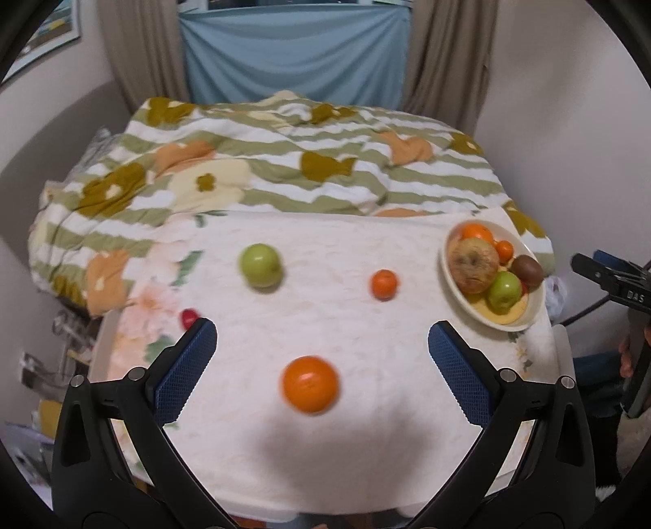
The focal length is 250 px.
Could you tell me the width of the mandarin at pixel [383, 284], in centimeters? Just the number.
3.7

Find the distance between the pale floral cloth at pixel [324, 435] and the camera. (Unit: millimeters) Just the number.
208

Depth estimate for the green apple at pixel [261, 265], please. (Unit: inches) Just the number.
11.3

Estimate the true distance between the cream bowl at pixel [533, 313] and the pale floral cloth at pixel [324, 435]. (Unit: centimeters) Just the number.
32.2

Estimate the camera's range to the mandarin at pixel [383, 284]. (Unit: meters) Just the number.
0.294

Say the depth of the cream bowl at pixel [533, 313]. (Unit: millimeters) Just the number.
259

